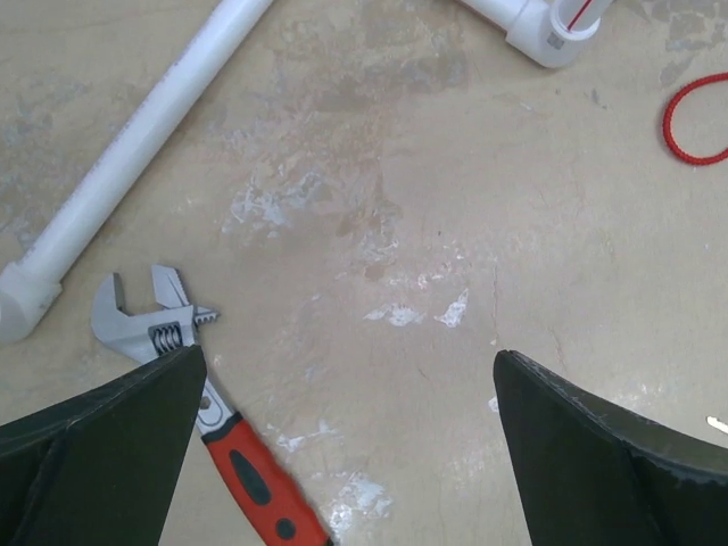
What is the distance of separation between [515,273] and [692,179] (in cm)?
15.2

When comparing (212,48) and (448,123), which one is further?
(448,123)

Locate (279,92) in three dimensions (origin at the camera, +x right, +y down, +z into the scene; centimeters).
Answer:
(-6.0, -12.9, 35.1)

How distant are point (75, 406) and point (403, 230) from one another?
26.9 cm

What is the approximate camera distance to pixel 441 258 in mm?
344

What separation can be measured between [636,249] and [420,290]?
0.16m

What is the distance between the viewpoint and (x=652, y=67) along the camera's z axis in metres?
0.36

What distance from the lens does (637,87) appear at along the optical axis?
1.177 feet

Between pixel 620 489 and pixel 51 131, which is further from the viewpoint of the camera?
pixel 51 131

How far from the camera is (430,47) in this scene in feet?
1.17

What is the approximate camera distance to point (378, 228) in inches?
13.57

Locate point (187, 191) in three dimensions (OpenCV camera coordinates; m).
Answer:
(-0.123, -0.057, 0.343)

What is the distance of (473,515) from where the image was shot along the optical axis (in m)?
0.33

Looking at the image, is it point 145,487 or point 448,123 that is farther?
point 448,123

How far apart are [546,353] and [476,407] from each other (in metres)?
0.06

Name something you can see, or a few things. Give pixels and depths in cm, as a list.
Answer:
- red-handled adjustable wrench (246, 468): 31.3 cm

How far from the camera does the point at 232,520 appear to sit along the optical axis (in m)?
0.33

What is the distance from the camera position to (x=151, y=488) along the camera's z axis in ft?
0.37
